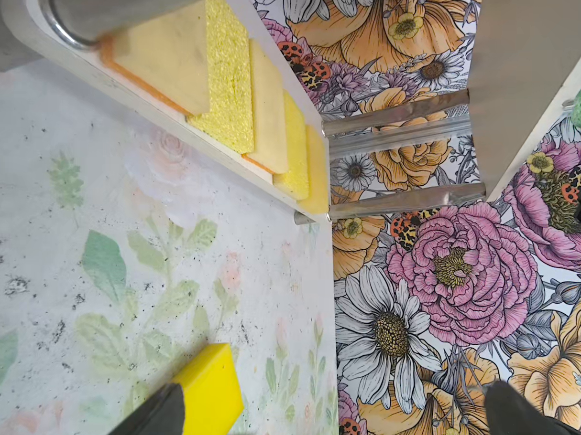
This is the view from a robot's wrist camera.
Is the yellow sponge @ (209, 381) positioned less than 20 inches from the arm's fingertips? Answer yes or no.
Yes

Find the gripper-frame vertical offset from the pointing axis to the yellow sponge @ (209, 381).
Down by 6.6 inches

